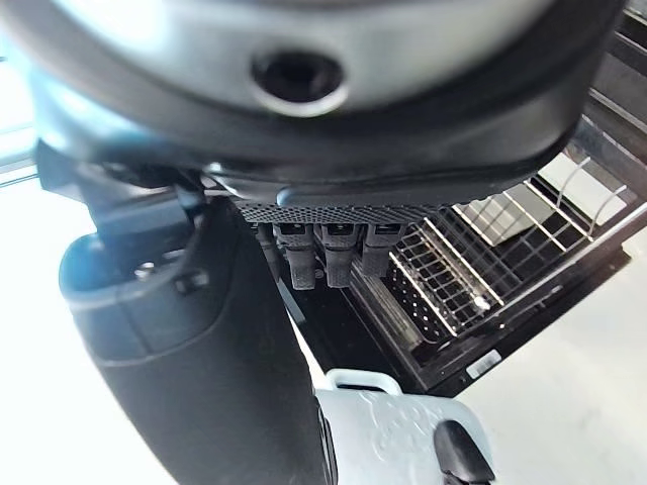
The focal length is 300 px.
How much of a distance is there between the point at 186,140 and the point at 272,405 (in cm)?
5.6

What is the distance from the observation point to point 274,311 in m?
0.07

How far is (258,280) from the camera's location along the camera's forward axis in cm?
6.4

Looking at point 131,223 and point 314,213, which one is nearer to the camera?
point 131,223

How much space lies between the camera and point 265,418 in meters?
0.07

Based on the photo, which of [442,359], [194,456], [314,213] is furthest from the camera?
[442,359]

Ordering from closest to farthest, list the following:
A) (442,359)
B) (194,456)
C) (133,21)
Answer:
(133,21) < (194,456) < (442,359)

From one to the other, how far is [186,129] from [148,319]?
3.1 cm

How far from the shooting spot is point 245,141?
5.0 cm

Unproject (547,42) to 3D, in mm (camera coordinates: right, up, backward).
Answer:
(31, 29, -41)

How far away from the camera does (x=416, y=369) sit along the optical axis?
1.226ft

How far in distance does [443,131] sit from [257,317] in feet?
0.16

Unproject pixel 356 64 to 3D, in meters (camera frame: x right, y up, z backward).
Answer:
(0.005, 0.027, -0.043)

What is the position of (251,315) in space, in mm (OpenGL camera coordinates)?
(-14, -12, -61)

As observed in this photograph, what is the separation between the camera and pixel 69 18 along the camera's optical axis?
0.04 metres

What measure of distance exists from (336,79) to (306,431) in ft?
0.27

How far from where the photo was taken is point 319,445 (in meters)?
0.10

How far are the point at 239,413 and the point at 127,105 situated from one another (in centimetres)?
5.8

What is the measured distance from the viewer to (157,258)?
54 mm

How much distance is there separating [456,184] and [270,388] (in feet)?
0.19

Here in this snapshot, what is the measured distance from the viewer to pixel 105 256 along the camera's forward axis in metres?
0.05
